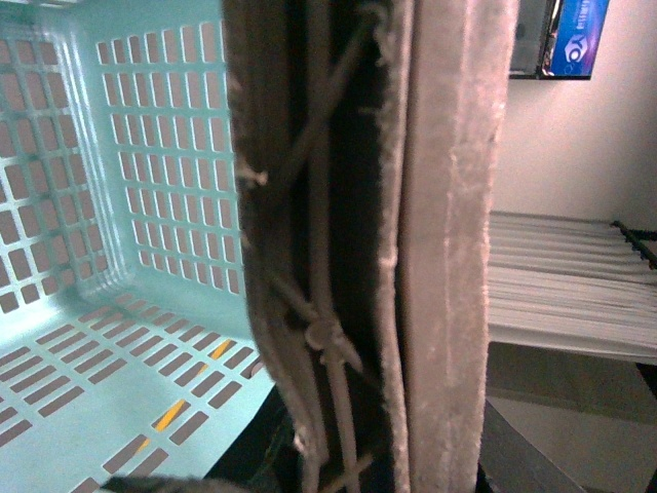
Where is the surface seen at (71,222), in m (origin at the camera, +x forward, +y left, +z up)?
(0.312, 0.197, 0.023)

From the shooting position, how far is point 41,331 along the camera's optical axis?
1.006ft

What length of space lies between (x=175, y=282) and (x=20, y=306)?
10.8 centimetres

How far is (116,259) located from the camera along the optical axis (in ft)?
1.14

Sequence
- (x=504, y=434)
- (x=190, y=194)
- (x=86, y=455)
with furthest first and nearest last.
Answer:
(x=190, y=194) → (x=86, y=455) → (x=504, y=434)

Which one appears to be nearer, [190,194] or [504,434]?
[504,434]

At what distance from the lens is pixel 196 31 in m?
0.25

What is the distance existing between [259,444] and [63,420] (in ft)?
0.77

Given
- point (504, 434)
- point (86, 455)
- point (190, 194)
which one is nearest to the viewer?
point (504, 434)

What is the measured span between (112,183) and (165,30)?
12.8cm

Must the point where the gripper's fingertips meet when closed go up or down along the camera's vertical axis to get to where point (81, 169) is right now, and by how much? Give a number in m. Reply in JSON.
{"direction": "up", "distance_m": 0.084}

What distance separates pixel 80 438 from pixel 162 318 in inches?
4.20

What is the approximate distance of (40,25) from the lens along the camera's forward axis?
0.876 feet

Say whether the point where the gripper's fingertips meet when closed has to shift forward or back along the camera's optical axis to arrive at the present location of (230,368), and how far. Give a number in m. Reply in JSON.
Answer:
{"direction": "forward", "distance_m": 0.177}

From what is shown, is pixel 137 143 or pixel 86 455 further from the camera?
pixel 137 143

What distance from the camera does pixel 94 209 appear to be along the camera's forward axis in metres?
0.32

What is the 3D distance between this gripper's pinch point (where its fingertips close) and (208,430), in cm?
17.7

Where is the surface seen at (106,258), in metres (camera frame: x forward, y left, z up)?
(0.341, 0.186, -0.005)

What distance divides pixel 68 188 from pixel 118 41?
11.2 cm

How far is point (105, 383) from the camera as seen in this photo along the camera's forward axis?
0.27 meters

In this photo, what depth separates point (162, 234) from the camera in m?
0.34

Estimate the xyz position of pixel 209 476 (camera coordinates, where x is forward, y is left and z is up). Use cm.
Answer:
(6.5, 1.9, -3.6)

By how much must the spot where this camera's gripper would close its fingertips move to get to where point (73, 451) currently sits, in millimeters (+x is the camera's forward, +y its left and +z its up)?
(124, 151, -90)

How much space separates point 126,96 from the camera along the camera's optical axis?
296 mm

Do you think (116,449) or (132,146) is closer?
(116,449)

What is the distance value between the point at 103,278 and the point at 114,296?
0.057 ft

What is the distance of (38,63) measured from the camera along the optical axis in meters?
0.27
